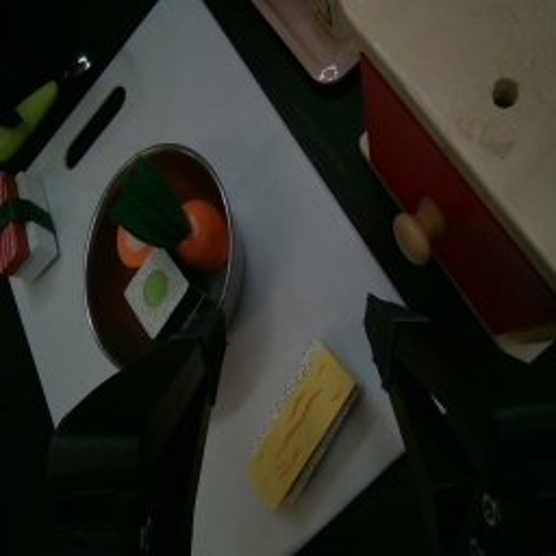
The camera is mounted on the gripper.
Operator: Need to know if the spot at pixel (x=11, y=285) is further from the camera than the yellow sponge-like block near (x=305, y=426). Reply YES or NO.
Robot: YES.
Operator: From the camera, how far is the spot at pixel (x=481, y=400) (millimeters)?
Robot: 75 mm.
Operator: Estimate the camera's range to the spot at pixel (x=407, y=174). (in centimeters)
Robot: 18.1 cm.
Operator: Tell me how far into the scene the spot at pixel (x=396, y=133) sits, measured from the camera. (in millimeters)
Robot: 164 mm.
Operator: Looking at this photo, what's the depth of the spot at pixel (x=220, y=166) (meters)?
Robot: 0.271 m.
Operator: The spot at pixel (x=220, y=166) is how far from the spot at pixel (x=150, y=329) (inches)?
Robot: 4.4 in.
